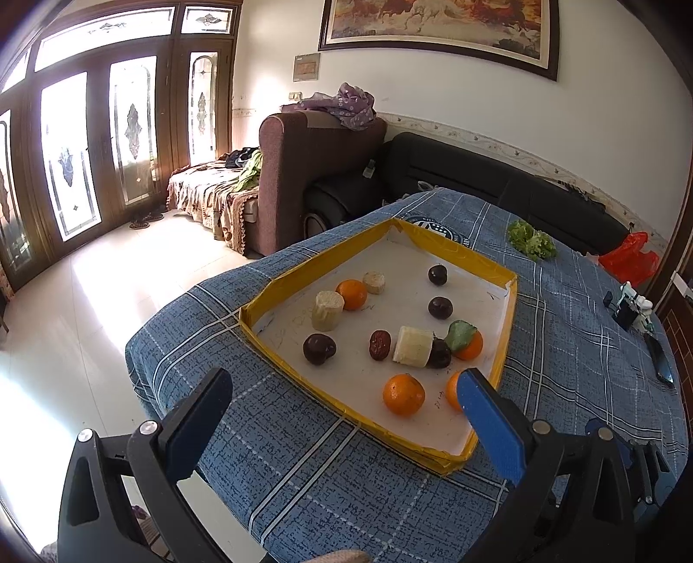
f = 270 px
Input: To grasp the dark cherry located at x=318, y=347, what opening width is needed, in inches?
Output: 1.1 in
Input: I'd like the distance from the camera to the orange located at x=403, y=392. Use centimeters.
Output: 18.9 cm
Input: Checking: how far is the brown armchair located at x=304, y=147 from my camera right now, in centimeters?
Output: 121.8 cm
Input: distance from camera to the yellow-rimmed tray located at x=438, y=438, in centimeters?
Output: 18.4 cm
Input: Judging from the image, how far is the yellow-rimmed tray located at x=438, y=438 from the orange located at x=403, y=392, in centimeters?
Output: 5.5 cm
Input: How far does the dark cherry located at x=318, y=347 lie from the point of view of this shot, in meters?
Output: 0.224 m
